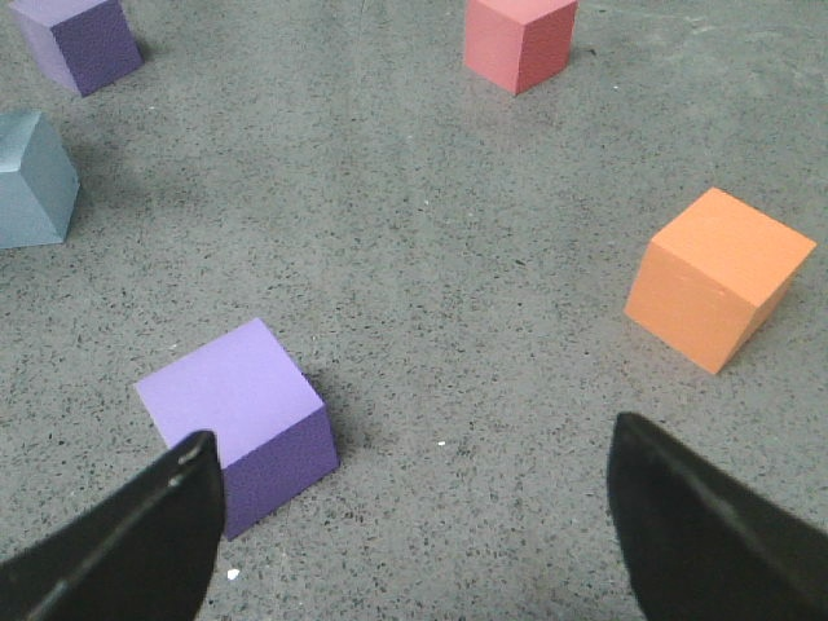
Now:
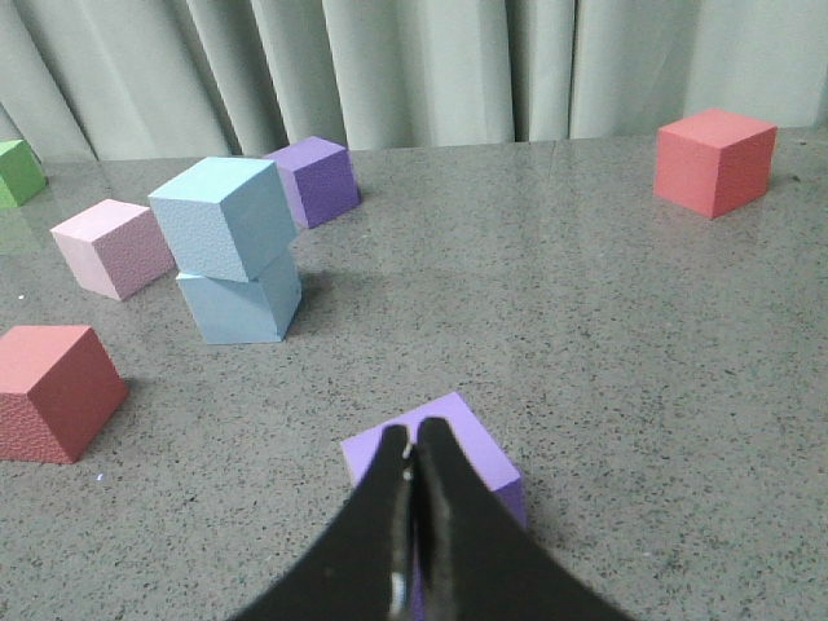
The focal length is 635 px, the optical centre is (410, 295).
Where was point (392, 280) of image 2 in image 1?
[188, 165]
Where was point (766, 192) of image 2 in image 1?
[566, 66]
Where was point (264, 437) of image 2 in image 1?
[52, 362]
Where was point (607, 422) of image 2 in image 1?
[411, 319]
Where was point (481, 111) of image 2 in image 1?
out of view
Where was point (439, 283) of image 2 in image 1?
[242, 170]
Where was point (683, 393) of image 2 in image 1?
[479, 286]
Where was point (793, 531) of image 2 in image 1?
[560, 409]
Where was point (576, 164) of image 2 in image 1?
[387, 24]
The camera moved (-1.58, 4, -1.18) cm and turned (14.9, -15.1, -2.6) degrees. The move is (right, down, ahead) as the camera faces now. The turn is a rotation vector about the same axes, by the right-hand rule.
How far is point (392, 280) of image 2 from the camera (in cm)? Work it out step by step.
Same point in image 1: (188, 165)
Lens distortion: small
With the camera's turn undone = (188, 165) rotated by (-14.9, 15.1, 2.6) degrees = (369, 330)
Disparity in y = 330 − 280 = 50 px
Pixels from centre = 330 − 295 = 35 px
Depth = (focal length × move down − pixels from centre × move ahead) ÷ disparity = (635 × 4 − 35 × (-1.18)) ÷ 50 = (2540 − (-41.3)) ÷ 50 = 2581.3 ÷ 50 = 51.6 cm
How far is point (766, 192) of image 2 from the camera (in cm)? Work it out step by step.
Same point in image 1: (566, 66)
Lens distortion: small
With the camera's turn undone = (566, 66) rotated by (-14.9, 15.1, 2.6) degrees = (753, 238)
Disparity in y = 238 − 192 = 46 px
Pixels from centre = 238 − 295 = -57 px
Depth = (focal length × move down − pixels from centre × move ahead) ÷ disparity = (635 × 4 − (-57) × (-1.18)) ÷ 46 = (2540 − 67.26) ÷ 46 = 2472.74 ÷ 46 = 53.8 cm
